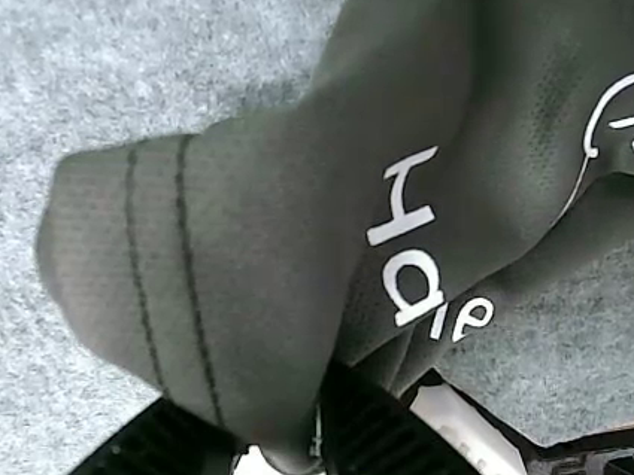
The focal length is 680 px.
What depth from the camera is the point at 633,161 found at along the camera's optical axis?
0.162m

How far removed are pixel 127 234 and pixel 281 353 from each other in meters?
0.030

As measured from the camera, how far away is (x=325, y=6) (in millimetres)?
166

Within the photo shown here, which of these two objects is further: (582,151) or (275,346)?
(582,151)

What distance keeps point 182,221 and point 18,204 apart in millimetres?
117

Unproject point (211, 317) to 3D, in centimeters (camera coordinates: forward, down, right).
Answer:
(9.8, 1.2, -1.5)

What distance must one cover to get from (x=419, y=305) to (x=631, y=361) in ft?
0.305

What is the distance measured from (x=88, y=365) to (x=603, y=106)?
17.4cm

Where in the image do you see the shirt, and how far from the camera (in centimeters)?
(293, 204), 10.0 centimeters

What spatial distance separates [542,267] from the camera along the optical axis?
183mm

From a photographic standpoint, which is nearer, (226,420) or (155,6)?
(226,420)

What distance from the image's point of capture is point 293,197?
100 millimetres

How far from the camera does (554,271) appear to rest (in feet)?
0.606

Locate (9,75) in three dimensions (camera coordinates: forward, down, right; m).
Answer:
(0.170, -0.041, -0.077)

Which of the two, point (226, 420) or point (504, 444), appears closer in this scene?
point (226, 420)

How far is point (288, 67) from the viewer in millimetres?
173

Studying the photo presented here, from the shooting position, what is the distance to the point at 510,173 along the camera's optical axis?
160 millimetres

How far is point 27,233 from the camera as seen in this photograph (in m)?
0.196
